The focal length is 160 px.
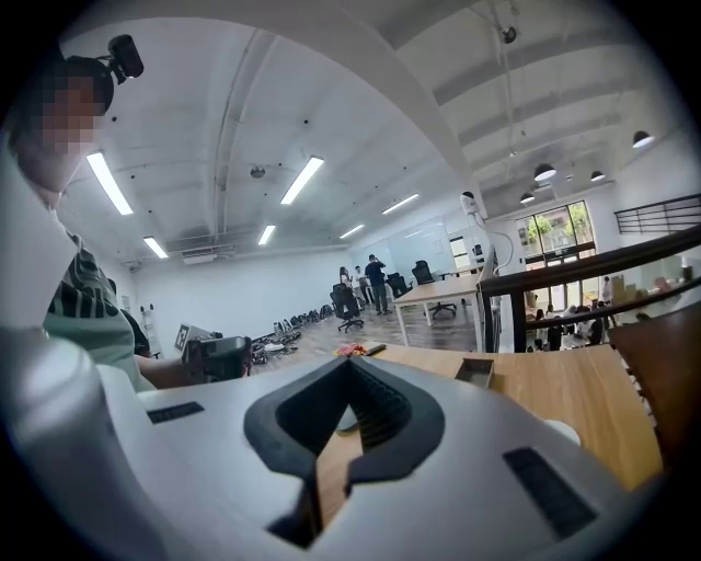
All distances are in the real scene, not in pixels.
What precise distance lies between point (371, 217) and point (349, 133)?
3671 mm

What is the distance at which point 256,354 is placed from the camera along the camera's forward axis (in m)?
3.068

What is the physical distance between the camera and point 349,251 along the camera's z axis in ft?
23.432

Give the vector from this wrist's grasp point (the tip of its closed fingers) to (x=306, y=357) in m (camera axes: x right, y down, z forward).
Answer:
(-0.823, 1.418, 2.709)

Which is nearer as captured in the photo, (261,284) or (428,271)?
(428,271)

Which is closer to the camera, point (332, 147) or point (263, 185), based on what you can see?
point (332, 147)

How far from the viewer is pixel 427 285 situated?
2460 mm

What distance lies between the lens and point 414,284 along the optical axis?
5373 millimetres

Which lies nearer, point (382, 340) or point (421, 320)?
point (382, 340)

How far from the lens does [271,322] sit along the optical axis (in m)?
4.996

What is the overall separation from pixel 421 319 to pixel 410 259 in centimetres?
279.8

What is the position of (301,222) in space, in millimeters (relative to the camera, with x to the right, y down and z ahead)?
(-1734, -1922, 5508)

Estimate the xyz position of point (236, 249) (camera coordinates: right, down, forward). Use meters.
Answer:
(-3.617, -0.897, 4.551)

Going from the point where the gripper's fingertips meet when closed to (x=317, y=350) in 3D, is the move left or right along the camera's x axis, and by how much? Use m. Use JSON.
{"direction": "left", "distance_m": 0.671}

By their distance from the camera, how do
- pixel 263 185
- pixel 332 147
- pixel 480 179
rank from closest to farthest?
pixel 332 147, pixel 263 185, pixel 480 179

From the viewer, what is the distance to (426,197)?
4.761 m

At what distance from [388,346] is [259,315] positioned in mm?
5087

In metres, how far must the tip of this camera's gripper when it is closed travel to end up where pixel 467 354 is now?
0.733

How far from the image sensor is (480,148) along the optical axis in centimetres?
290.5

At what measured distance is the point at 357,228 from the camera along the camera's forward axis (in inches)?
229.38

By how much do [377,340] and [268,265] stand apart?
4.378 meters

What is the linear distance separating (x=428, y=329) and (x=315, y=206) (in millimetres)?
4456

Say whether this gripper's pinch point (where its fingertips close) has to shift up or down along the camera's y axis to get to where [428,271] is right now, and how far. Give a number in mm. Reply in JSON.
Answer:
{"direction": "up", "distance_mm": 194}

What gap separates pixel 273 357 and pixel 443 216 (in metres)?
5.962

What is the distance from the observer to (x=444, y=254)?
4678 millimetres

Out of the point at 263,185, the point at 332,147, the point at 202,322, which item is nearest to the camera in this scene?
the point at 332,147

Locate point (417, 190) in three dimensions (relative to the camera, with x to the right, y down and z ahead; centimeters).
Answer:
(210.5, -277.9, 467.8)
